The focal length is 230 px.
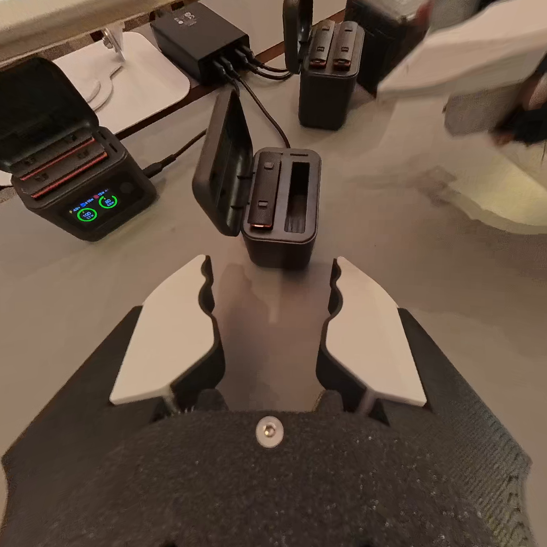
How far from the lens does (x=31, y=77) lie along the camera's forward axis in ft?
0.477

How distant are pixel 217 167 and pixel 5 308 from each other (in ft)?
0.685

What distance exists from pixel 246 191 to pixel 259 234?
0.033m

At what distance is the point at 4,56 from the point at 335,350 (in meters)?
0.256

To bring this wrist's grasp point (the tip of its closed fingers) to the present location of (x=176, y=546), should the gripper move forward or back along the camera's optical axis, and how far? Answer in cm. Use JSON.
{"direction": "back", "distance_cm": 10.8}

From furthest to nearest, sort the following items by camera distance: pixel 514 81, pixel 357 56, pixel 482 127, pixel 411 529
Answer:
pixel 357 56 → pixel 482 127 → pixel 514 81 → pixel 411 529

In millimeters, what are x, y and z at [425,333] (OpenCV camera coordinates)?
(52, 20, 79)

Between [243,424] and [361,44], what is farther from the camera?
[361,44]

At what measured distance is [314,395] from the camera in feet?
0.501

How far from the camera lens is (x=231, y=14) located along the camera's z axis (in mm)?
313

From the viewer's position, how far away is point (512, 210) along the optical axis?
0.637ft

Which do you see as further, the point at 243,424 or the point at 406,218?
the point at 406,218

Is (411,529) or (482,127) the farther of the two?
(482,127)

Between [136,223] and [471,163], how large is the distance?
1.018 ft

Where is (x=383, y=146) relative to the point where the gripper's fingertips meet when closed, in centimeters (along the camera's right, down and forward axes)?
(10.9, -11.4, 8.0)

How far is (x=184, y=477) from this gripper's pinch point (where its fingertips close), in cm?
11.3

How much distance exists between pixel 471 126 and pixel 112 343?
19.3 centimetres

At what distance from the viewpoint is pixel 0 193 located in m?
0.221

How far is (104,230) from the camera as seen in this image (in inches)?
7.65

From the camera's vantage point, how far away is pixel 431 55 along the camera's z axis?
93 mm

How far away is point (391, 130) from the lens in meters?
0.231

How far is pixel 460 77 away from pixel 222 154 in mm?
109

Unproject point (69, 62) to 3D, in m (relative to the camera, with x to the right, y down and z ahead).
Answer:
(-0.245, -0.254, 0.276)

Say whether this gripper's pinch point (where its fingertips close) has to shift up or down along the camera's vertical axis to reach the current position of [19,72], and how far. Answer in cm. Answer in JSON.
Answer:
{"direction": "up", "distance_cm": 11.3}

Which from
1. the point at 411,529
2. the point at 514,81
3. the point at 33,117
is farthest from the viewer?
the point at 33,117

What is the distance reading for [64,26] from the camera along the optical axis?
0.472 feet

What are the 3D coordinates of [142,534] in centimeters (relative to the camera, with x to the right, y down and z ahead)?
(-2.1, 4.1, 3.6)
